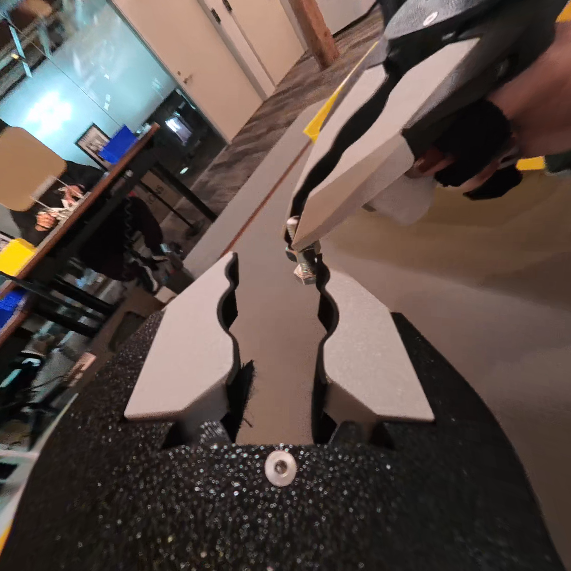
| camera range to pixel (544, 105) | 123 millimeters |
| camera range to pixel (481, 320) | 230 millimeters |
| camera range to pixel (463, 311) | 242 millimeters |
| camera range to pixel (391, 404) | 66 millimeters |
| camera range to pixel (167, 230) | 3397 millimeters |
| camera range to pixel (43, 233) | 1720 millimeters |
